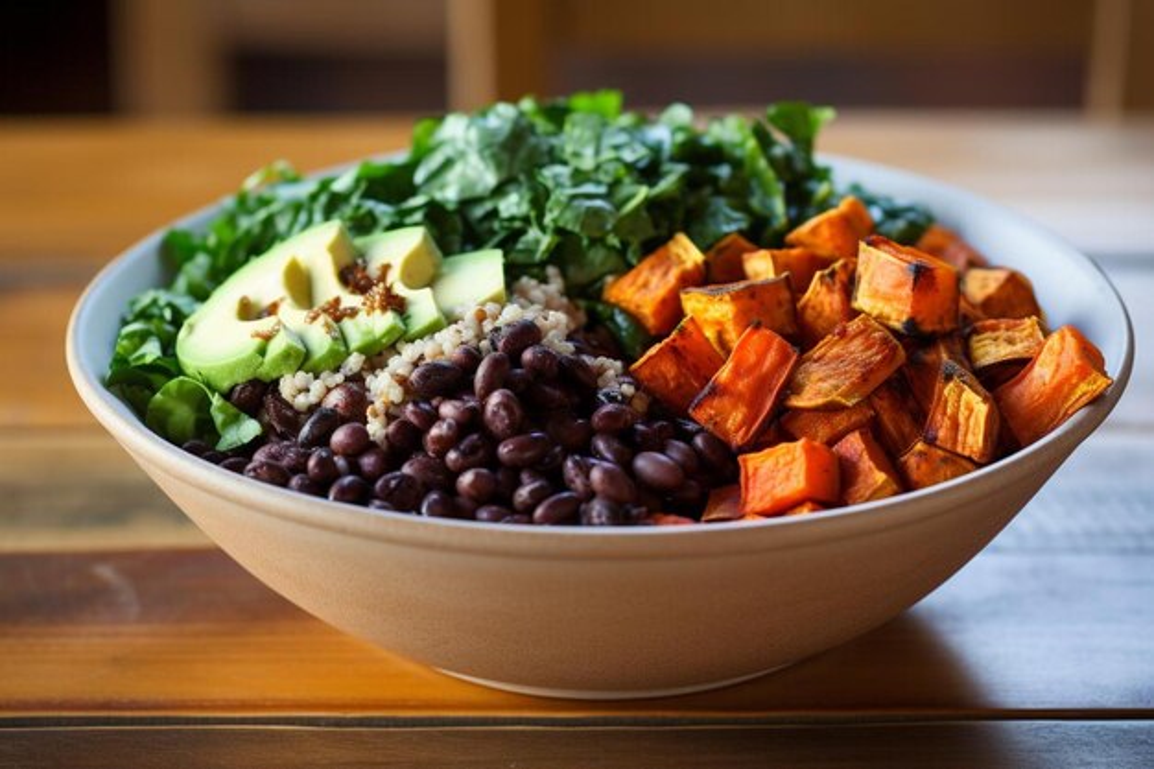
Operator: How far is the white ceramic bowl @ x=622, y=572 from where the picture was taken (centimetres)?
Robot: 43.5 centimeters.
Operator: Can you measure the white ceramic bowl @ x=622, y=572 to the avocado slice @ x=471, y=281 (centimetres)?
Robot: They're about 11.7 centimeters apart.
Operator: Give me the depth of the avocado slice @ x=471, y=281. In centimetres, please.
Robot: I'd estimate 53.1 centimeters.
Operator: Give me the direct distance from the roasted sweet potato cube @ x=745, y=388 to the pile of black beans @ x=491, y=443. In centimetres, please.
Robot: Estimated: 5.7 centimeters.
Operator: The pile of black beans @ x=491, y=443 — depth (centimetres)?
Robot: I'd say 48.0 centimeters.
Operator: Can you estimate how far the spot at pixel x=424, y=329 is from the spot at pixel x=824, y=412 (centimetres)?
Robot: Roughly 9.0 centimeters.
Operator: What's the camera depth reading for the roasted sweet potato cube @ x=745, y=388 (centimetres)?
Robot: It's about 49.5 centimeters away.
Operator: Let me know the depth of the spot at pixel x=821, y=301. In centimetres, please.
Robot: 52.2 centimeters, roughly.
